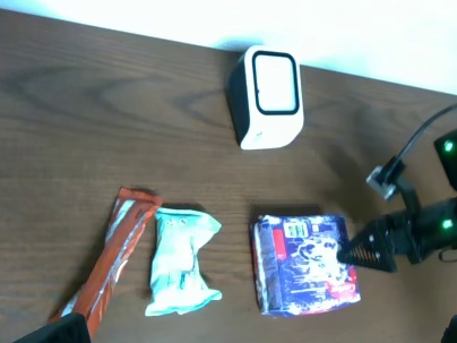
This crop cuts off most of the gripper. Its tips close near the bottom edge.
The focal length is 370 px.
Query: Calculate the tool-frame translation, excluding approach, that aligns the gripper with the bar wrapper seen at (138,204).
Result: left by 14.3 centimetres, down by 11.0 centimetres
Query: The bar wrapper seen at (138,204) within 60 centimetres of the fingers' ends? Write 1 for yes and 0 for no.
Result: 1
